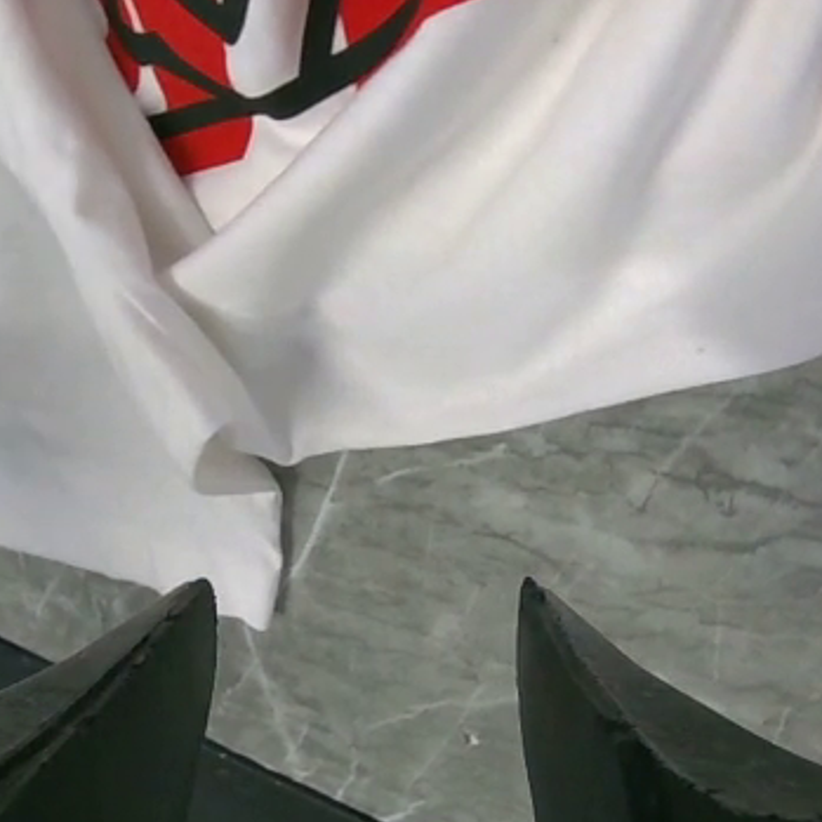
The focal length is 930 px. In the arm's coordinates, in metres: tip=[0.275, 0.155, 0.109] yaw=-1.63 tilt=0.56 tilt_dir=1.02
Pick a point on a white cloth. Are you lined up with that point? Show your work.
White cloth: at (594, 194)
Going straight down, the gripper lands at: (556, 379)
Offset right in the image: about 0.004 m
Offset up in the image: about 0.042 m
Image right, in the arm's axes = (cos(yaw), sin(yaw)) = (cos(-1.63), sin(-1.63)) = (-0.059, -0.998)
Image up, in the arm's axes = (-sin(yaw), cos(yaw)) = (0.998, -0.059)
Move = offset right * image right + offset up * image up = 0.004 * (-0.059, -0.998) + 0.042 * (0.998, -0.059) = (0.042, -0.006) m
Goal = tip + move = (0.275, 0.155) + (0.042, -0.006) = (0.317, 0.149) m
Length of the move = sqrt(0.042^2 + (-0.006)^2) = 0.042 m
Lined up (within 0.02 m)? 0.042 >= 0.02, so no
